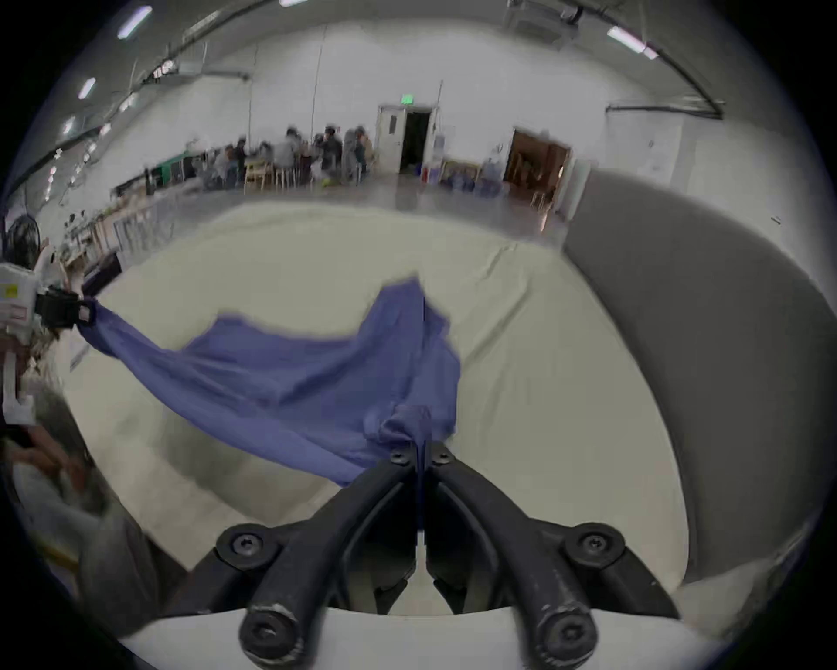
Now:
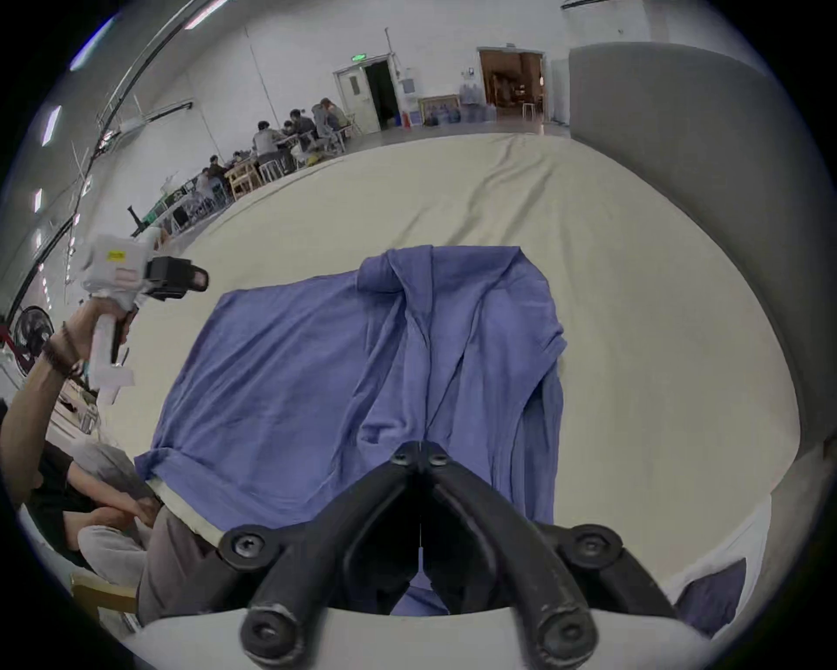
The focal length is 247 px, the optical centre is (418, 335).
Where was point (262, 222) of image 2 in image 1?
[256, 257]
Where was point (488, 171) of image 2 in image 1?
[466, 287]
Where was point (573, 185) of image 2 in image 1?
[536, 322]
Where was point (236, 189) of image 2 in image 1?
[248, 178]
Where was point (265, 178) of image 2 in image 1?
[278, 182]
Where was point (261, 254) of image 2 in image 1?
[245, 301]
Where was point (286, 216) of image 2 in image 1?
[278, 264]
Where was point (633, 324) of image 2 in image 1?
[524, 482]
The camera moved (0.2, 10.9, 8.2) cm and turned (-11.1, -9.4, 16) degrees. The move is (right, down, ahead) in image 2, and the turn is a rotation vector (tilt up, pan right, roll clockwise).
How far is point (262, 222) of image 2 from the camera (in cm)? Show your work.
Match in image 1: (256, 257)
Lens distortion: too large to triangulate
Estimated depth ≈ 62.6 cm
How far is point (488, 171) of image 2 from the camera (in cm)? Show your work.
Match in image 1: (466, 287)
Lens distortion: too large to triangulate
Estimated depth ≈ 51.8 cm
